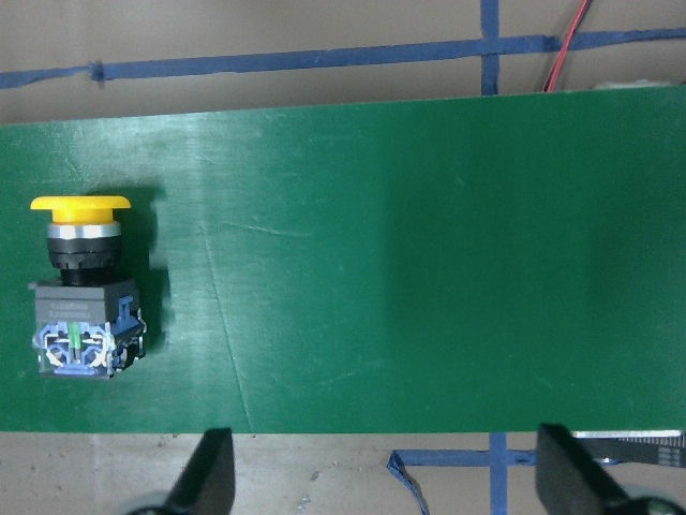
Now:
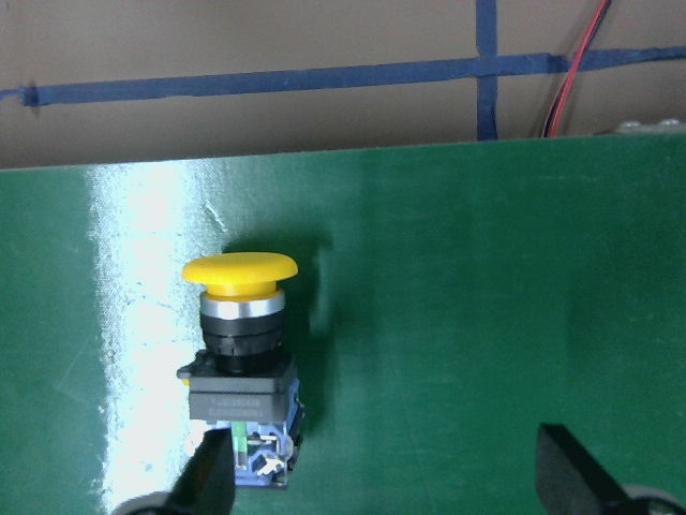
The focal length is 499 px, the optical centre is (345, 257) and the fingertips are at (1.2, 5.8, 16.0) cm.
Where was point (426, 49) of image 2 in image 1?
[437, 32]
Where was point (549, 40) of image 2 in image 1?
[544, 23]
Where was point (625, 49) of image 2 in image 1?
[611, 31]
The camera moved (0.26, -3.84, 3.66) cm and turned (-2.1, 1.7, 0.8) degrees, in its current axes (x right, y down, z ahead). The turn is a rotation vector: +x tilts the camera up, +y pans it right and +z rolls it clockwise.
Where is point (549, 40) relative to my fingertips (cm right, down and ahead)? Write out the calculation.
Same point in image 1: (544, 23)
Lens distortion: small
Corrected for the turn = (544, 23) rotated by (2.1, -1.7, -0.8) degrees = (527, 0)
Shift in y = 0 - 40 = -40 px
Pixels from centre = 0 - 257 = -257 px
Depth = (focal length × move down - pixels from centre × move ahead) / shift = (499 × (-3.84) - (-257) × 3.66) / (-40) = (-1916.16 - (-940.62)) / (-40) = -975.54 / (-40) = 24.4 cm
Right of the camera = (x - centre x) × depth / focal length = (549 - 345) × 24.4 / 499 = 10.0 cm
Down from the camera = (y - centre y) × depth / focal length = (40 - 257) × 24.4 / 499 = -10.6 cm
From the fingertips = (right, down, depth) - fingertips = (10.0, -10.6, 24.4) - (1.2, 5.8, 16.0) = (8.8, -16.4, 8.4) cm
If I closed now, would that point be between the fingertips? no
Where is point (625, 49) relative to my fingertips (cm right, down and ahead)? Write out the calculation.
Same point in image 1: (611, 31)
Lens distortion: small
Corrected for the turn = (611, 31) rotated by (2.1, -1.7, -0.8) degrees = (593, 9)
Shift in y = 9 - 49 = -40 px
Pixels from centre = 9 - 257 = -248 px
Depth = (focal length × move down - pixels from centre × move ahead) / shift = (499 × (-3.84) - (-248) × 3.66) / (-40) = (-1916.16 - (-907.68)) / (-40) = -1008.48 / (-40) = 25.2 cm
Right of the camera = (x - centre x) × depth / focal length = (625 - 345) × 25.2 / 499 = 14.1 cm
Down from the camera = (y - centre y) × depth / focal length = (49 - 257) × 25.2 / 499 = -10.5 cm
From the fingertips = (right, down, depth) - fingertips = (14.1, -10.5, 25.2) - (1.2, 5.8, 16.0) = (12.9, -16.3, 9.2) cm
If I closed now, would that point be between the fingertips? no
